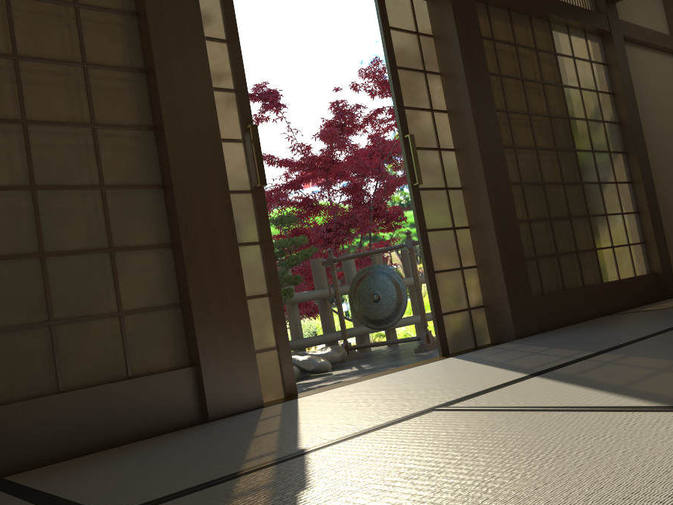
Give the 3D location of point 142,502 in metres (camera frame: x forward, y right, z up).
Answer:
(1.44, -0.42, -0.54)

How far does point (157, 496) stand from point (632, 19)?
599 centimetres

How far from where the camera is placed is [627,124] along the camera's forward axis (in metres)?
5.39

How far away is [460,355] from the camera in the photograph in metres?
3.53

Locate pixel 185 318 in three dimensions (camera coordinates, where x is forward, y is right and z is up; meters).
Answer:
(2.71, -0.61, -0.27)

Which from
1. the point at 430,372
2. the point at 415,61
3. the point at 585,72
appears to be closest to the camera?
the point at 430,372

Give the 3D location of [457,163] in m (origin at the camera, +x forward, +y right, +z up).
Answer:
(4.17, 0.76, 0.56)

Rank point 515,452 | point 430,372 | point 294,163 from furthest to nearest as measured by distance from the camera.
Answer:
point 294,163
point 430,372
point 515,452

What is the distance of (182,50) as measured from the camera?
2847 millimetres

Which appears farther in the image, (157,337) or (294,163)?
(294,163)

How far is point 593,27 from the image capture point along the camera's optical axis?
5286mm

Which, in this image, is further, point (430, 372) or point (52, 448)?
point (430, 372)

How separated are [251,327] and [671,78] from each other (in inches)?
203

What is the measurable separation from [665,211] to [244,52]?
7134 mm

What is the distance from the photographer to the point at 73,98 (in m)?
2.61

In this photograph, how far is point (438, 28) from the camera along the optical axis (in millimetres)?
4209

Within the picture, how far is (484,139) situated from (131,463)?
9.58ft

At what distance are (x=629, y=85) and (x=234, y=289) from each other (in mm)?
4193

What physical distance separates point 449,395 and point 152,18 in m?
1.93

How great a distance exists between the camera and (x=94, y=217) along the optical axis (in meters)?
2.58

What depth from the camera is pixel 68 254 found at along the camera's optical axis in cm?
248

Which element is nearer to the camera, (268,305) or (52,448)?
(52,448)

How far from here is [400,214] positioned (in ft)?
27.9
